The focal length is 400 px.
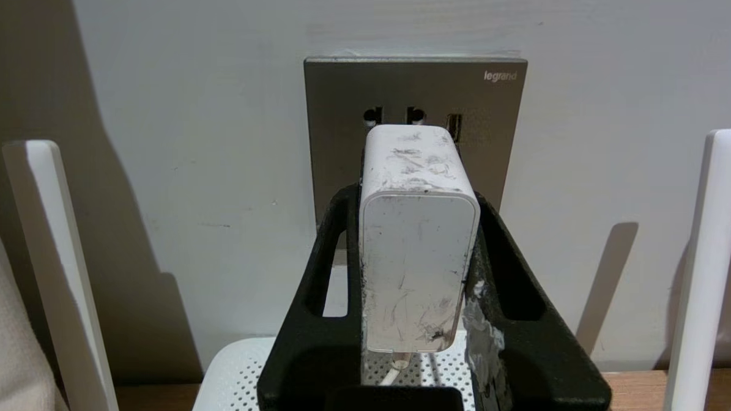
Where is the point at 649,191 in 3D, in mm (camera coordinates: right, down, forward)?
(136, -7, 185)

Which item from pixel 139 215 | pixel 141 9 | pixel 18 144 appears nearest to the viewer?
pixel 18 144

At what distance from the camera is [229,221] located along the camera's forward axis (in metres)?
0.191

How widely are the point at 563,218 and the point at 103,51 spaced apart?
0.213 metres

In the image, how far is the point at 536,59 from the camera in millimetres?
159

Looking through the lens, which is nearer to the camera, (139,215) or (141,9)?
(141,9)

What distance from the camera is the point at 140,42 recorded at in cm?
15.6

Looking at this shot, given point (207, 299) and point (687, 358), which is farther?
point (207, 299)

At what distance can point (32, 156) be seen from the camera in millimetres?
118

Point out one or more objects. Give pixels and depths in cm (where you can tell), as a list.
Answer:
- adapter [417, 234]
- router [239, 381]: 20.3 cm
- wall socket [348, 131]: 16.3 cm

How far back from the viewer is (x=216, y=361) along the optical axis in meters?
0.214

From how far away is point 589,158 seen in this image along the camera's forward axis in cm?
17.7

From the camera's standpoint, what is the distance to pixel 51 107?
167 millimetres

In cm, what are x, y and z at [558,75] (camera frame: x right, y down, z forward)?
(7.9, -5.3, 16.1)

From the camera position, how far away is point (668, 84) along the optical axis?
163mm

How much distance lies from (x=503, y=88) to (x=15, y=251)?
233 mm

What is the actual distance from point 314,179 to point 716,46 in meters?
0.173

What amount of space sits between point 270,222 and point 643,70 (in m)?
0.175
